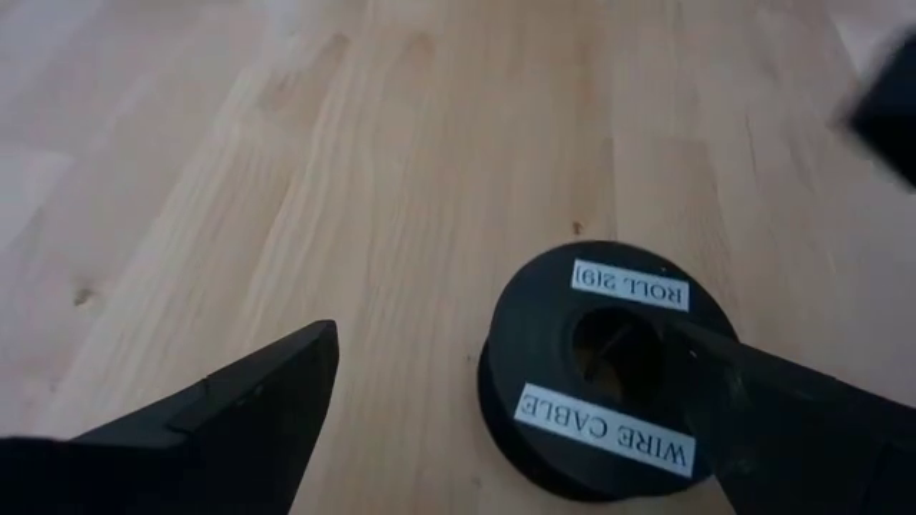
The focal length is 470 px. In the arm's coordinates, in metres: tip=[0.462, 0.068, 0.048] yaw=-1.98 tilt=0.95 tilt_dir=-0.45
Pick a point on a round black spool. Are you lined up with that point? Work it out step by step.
Round black spool: at (574, 342)
Going straight down, the gripper lands at: (500, 352)
Gap right in the image ≈ 0.020 m
Gap up in the image ≈ 0.006 m
Image right, in the arm's axes = (cos(yaw), sin(yaw)) = (cos(-1.98), sin(-1.98)) = (-0.398, -0.917)
Image up, in the arm's axes = (-sin(yaw), cos(yaw)) = (0.917, -0.398)
Move = gap right · image right + gap up · image up = 0.020 · (-0.398, -0.917) + 0.006 · (0.917, -0.398) = (-0.002, -0.021) m
Goal = tip + move = (0.462, 0.068) + (-0.002, -0.021) = (0.460, 0.047) m
Distance to move = √((-0.002)² + (-0.021)²) = 0.021 m
Lined up (within 0.02 m)? 0.021 ≥ 0.02, so no
